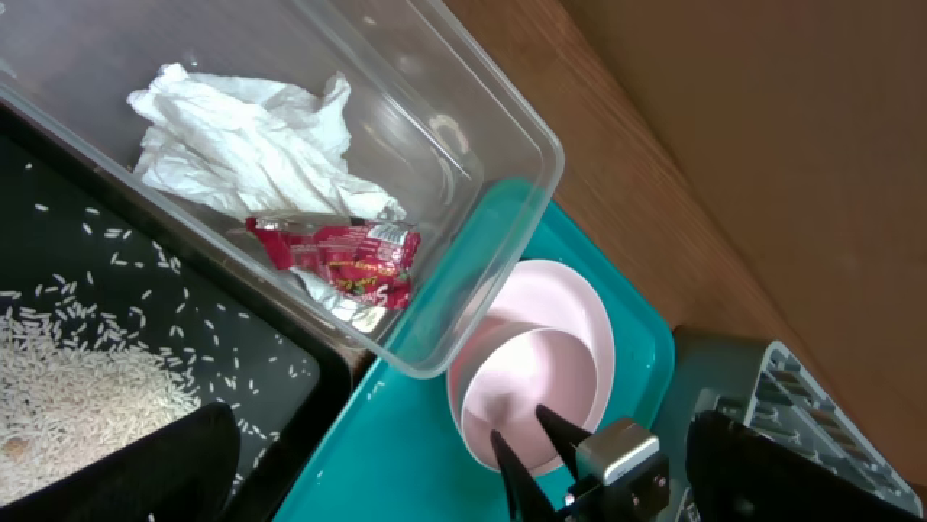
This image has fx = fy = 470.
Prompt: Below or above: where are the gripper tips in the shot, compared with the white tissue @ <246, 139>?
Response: In the shot, the gripper tips are below the white tissue @ <246, 139>.

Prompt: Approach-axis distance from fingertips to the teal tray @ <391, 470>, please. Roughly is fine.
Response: Depth-wise, along the approach, the teal tray lies in front of the fingers by 181 mm.

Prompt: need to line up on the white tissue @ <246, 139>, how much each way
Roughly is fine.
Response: To point right at the white tissue @ <246, 139>, I need to shift 126 mm left and 17 mm up.

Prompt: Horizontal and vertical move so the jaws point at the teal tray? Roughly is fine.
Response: The horizontal and vertical correction to target the teal tray is 57 mm left and 227 mm down.

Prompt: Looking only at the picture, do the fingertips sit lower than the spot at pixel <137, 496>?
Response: No.

